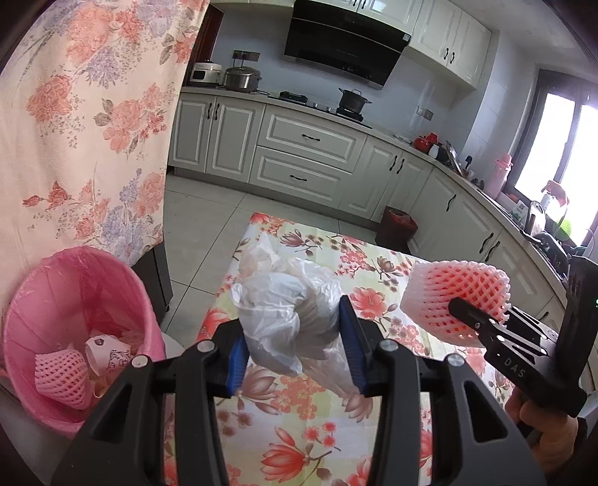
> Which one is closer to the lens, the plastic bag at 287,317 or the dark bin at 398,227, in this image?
the plastic bag
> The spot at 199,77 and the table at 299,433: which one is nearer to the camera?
the table at 299,433
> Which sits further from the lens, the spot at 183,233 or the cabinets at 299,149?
the cabinets at 299,149
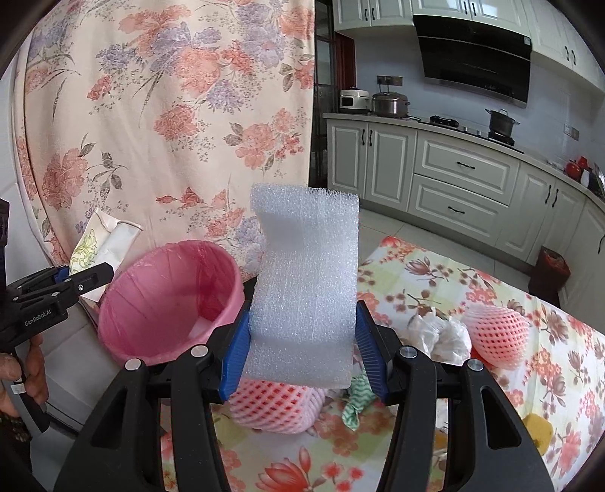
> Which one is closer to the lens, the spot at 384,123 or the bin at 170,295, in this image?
the bin at 170,295
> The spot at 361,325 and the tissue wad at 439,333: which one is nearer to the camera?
the spot at 361,325
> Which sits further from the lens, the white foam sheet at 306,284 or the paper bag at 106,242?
the paper bag
